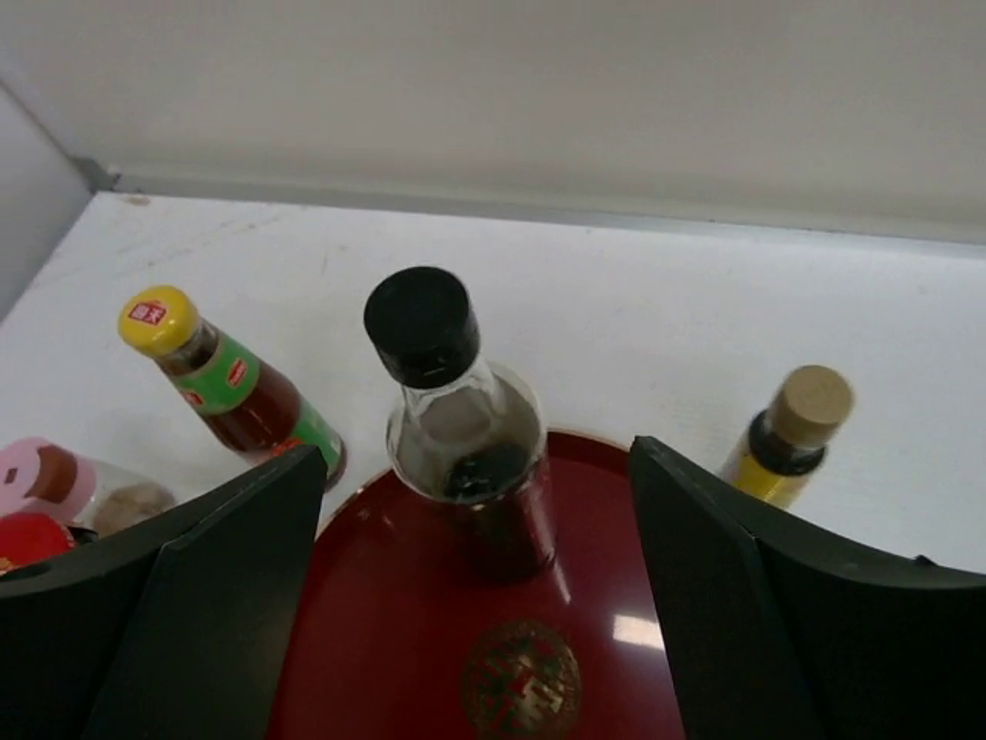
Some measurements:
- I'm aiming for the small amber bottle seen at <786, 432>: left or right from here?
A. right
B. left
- A
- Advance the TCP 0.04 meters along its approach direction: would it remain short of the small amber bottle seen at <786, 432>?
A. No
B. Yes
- B
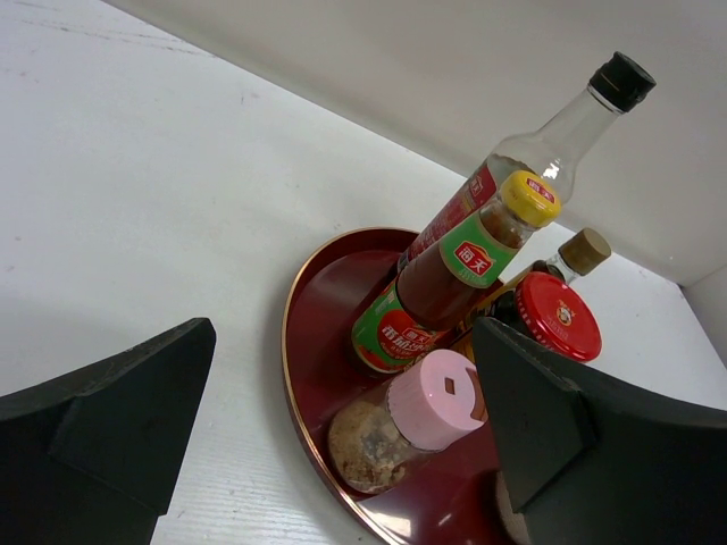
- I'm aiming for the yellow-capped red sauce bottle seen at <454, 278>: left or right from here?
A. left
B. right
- B
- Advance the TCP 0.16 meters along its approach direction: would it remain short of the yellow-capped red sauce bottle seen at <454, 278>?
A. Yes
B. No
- B
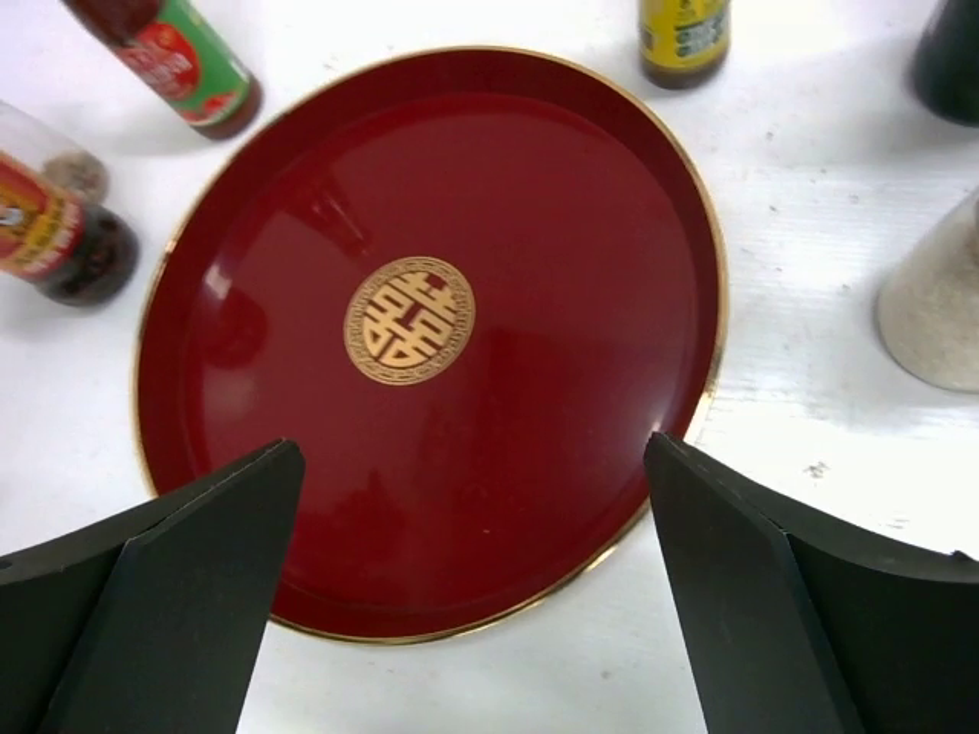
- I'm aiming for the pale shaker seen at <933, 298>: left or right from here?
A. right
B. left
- A
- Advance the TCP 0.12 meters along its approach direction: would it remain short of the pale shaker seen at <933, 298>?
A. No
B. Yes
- A
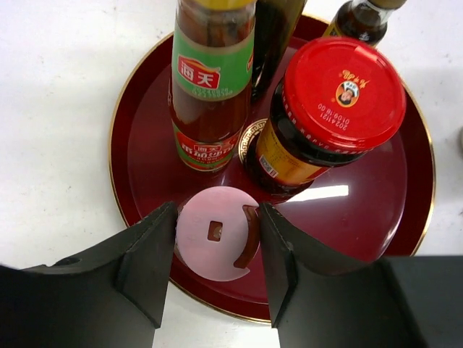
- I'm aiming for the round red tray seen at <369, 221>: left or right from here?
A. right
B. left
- A
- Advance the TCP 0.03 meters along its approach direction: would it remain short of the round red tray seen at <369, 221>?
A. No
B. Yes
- B
